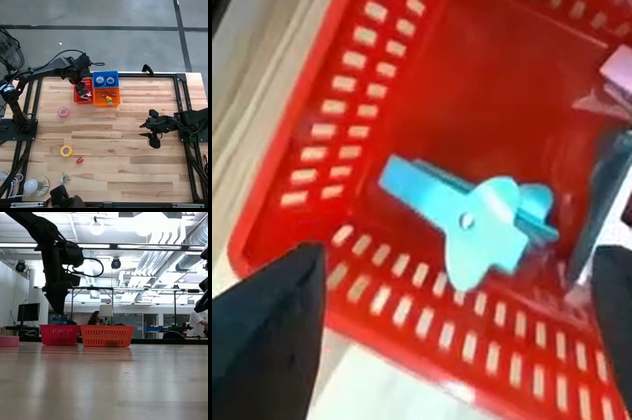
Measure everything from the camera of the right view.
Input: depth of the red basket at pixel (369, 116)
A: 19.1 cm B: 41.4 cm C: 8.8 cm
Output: A: 19.1 cm
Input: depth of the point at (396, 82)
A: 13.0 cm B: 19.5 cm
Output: B: 19.5 cm
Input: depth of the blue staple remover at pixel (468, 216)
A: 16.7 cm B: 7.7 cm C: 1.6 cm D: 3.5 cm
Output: A: 16.7 cm
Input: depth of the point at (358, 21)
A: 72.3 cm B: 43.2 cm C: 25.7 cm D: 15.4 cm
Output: D: 15.4 cm
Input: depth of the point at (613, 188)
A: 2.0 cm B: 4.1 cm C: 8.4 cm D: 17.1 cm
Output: D: 17.1 cm
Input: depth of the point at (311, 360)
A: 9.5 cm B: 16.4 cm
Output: A: 9.5 cm
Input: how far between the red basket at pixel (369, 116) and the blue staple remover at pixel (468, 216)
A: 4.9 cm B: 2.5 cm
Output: A: 4.9 cm
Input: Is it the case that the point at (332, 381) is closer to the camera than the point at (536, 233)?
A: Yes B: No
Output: B: No
